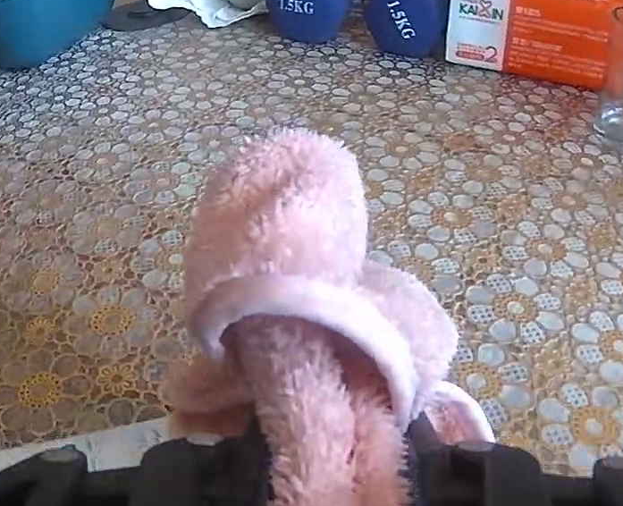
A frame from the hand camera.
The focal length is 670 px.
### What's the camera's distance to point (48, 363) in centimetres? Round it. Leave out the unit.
26

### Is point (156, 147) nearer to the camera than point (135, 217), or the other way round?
point (135, 217)

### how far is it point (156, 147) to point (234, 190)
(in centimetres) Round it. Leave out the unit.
27

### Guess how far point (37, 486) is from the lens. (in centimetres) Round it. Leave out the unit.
8

